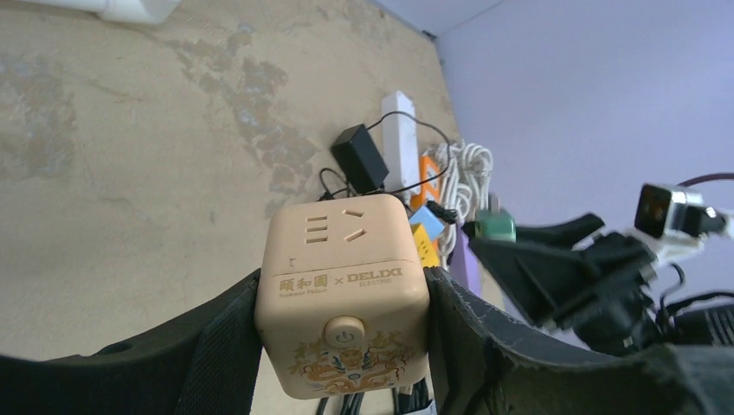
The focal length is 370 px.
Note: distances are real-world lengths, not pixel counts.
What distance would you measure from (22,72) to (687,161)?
87.9cm

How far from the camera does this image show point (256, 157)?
35.2cm

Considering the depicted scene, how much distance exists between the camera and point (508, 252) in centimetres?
28.0

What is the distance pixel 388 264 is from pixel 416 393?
39.2 cm

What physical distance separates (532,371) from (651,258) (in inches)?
10.03

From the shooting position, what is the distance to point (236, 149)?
335 millimetres

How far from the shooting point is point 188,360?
0.251ft

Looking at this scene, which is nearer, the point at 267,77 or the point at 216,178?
the point at 216,178

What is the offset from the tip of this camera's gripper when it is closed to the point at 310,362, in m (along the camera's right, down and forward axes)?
(-0.013, 0.027, -0.023)

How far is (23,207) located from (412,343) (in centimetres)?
23.2

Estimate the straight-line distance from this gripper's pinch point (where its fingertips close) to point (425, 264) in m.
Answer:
0.31

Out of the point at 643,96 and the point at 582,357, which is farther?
the point at 643,96

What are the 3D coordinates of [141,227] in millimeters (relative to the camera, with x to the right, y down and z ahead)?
(-160, 12, 256)

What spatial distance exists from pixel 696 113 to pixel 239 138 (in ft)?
2.47

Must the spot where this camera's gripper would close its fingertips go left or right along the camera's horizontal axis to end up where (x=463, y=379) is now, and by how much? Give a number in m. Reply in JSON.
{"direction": "right", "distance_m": 0.033}

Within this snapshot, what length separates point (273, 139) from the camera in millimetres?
374

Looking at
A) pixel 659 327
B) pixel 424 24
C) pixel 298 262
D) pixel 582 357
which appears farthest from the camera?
pixel 424 24

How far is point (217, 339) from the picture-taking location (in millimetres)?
91

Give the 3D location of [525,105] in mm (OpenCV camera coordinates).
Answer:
(328, -225, 794)

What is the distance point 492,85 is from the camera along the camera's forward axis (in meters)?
0.83

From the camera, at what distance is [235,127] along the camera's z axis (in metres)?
0.34

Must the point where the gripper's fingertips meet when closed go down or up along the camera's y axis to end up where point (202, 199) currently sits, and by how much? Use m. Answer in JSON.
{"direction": "up", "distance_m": 0.033}

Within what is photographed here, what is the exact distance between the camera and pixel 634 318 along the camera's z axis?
11.33 inches

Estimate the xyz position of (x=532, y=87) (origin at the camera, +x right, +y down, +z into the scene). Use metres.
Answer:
(0.339, -0.261, 0.784)

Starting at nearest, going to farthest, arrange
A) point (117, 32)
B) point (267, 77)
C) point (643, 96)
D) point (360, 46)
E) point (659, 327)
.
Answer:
point (117, 32), point (659, 327), point (267, 77), point (360, 46), point (643, 96)

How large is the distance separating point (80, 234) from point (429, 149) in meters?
0.51

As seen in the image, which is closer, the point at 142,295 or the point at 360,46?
the point at 142,295
